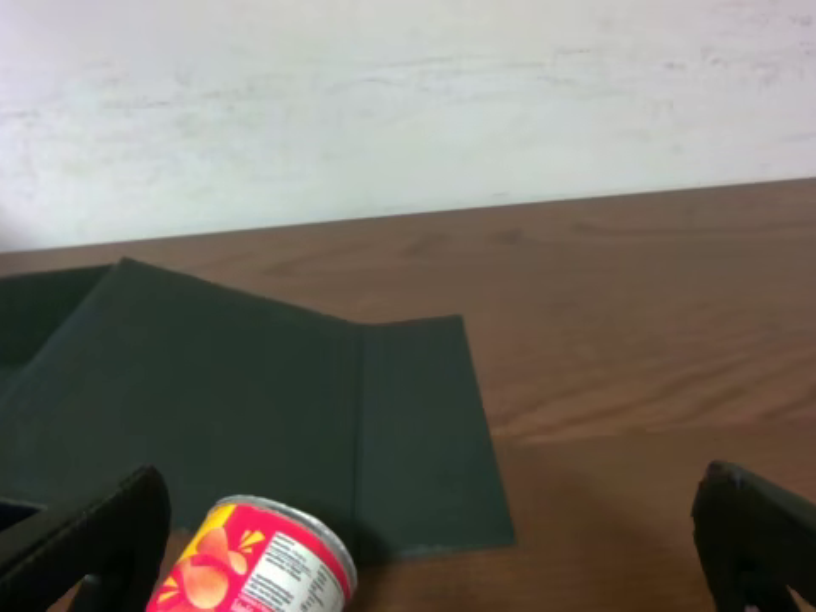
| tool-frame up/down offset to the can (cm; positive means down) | 9.0 |
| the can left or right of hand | left |
